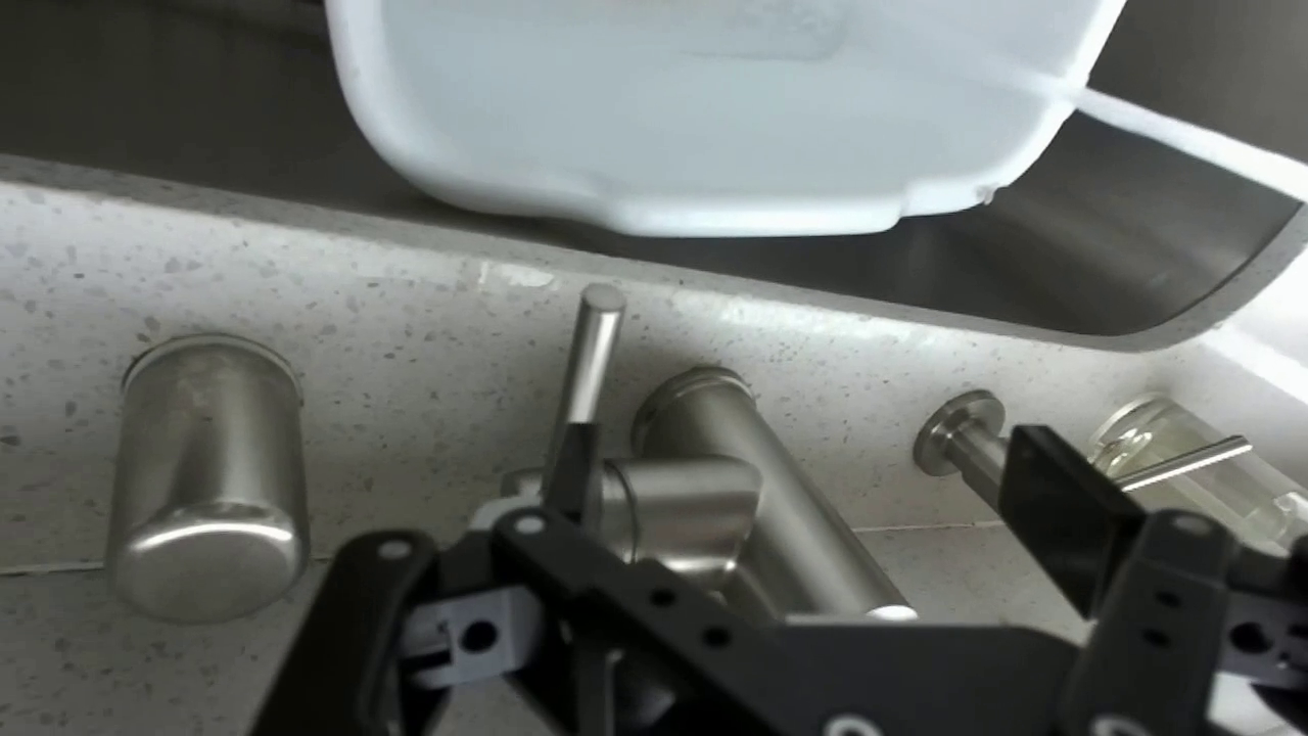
longest side of the steel cylinder cap:
7.8 cm.
